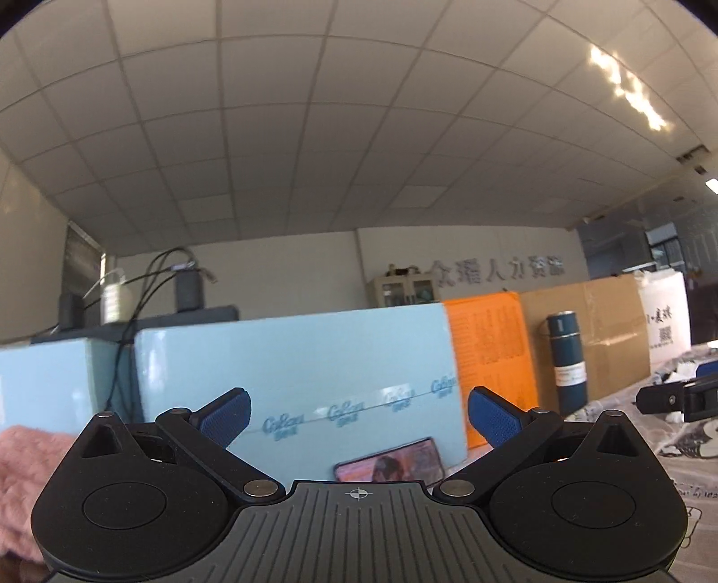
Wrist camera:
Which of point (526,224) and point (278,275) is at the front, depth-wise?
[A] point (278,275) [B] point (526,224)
A
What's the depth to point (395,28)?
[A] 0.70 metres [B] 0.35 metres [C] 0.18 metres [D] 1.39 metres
D
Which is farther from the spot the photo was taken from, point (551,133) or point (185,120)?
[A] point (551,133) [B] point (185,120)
A
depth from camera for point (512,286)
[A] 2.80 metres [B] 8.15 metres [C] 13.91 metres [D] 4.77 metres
D
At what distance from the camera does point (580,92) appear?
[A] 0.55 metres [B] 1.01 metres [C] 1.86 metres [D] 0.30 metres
C
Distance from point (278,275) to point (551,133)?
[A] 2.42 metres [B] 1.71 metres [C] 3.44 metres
C
